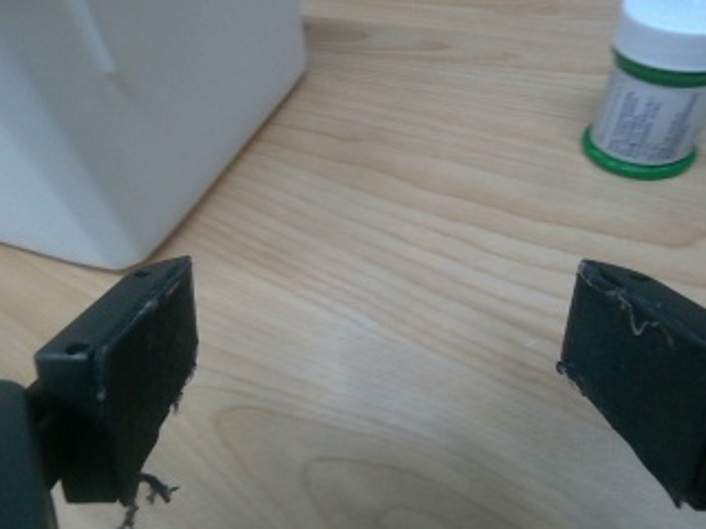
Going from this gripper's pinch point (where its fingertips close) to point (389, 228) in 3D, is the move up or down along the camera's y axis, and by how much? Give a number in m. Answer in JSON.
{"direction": "up", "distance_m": 0.022}

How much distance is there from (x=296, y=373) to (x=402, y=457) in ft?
0.13

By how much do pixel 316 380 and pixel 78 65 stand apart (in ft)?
0.36

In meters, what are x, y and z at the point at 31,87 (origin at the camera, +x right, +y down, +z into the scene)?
(-0.081, -0.045, 0.116)

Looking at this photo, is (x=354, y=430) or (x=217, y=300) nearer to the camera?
(x=354, y=430)

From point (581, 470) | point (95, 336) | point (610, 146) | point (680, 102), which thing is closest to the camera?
point (95, 336)

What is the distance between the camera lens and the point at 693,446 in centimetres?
6.8

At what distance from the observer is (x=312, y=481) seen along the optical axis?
0.395 feet

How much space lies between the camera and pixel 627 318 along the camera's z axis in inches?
3.13

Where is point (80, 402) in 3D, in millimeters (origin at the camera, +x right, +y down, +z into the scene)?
(-37, 19, 62)

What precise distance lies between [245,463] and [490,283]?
3.61 inches

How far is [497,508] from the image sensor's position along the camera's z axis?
0.372 ft

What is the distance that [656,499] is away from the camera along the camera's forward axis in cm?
11.2

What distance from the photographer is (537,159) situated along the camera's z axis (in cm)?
19.4

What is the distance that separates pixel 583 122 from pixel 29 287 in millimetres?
231

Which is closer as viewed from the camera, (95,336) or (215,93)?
(95,336)

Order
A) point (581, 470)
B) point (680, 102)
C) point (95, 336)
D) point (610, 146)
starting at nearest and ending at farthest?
1. point (95, 336)
2. point (581, 470)
3. point (680, 102)
4. point (610, 146)

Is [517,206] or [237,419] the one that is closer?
[237,419]

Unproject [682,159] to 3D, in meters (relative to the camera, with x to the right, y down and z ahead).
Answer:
(0.120, -0.038, 0.179)

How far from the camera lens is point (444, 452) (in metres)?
0.12

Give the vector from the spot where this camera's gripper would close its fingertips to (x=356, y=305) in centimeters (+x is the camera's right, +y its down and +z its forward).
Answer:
(-0.3, 0.5, 4.2)

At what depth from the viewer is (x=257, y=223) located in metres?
0.18

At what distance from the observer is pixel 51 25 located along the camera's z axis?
0.379ft

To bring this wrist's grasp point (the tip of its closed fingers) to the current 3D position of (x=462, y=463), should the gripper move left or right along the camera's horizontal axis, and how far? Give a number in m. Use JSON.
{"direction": "right", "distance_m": 0.023}

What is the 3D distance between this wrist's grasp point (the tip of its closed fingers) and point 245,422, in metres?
0.05

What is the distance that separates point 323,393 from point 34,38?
0.12 metres

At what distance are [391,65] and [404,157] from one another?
80 millimetres
